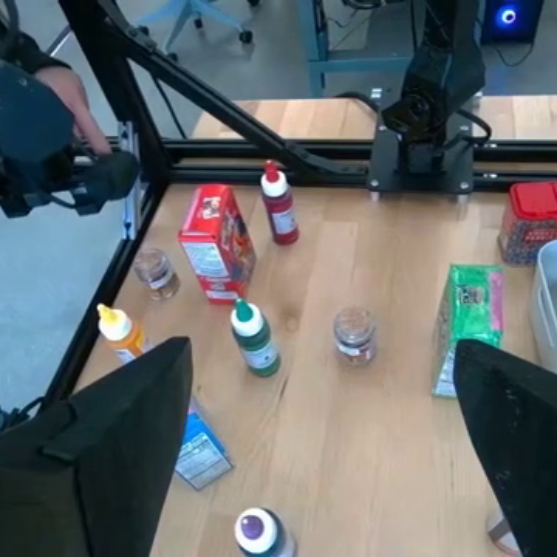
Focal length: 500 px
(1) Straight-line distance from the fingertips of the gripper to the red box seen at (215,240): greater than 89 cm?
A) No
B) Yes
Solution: A)
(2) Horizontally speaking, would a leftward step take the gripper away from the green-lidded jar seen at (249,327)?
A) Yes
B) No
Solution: B)
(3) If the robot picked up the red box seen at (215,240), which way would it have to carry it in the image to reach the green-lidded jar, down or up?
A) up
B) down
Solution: B)
